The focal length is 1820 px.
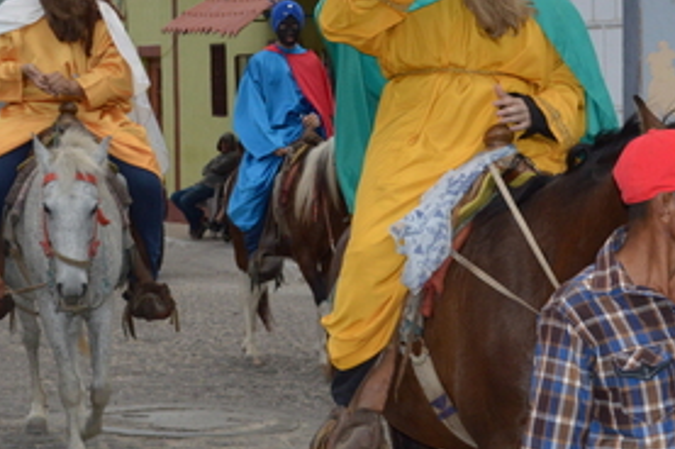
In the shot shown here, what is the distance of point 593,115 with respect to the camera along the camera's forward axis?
569cm

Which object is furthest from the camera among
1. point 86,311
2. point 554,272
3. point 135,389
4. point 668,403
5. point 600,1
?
point 600,1

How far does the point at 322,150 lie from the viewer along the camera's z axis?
11327 mm

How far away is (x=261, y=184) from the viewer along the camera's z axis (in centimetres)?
1231

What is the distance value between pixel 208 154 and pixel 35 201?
19.3 meters

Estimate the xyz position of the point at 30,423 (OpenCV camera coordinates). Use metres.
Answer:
(-1.62, 1.05, 9.64)

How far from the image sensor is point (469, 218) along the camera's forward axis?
5213 mm

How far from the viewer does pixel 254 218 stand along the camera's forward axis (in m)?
12.4

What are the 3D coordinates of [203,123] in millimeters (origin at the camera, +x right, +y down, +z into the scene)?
(-2080, -1569, 28194)

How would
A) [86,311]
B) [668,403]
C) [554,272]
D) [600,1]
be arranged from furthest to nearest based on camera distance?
[600,1] > [86,311] > [554,272] > [668,403]

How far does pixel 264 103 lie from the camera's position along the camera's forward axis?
12.3 m

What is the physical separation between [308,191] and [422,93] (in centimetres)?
569

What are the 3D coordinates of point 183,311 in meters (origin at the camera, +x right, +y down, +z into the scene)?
(-1.32, 0.74, 15.63)

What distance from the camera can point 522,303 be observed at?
15.9ft

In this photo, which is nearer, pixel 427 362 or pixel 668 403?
pixel 668 403

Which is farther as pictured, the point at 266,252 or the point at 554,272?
the point at 266,252

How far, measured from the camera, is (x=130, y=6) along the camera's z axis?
105 ft

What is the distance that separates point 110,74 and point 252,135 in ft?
11.0

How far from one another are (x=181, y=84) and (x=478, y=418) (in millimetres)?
24596

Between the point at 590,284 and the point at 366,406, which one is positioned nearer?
the point at 590,284

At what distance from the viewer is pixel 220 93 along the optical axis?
2740cm

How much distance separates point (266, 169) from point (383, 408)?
272 inches

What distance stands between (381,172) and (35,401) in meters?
4.59
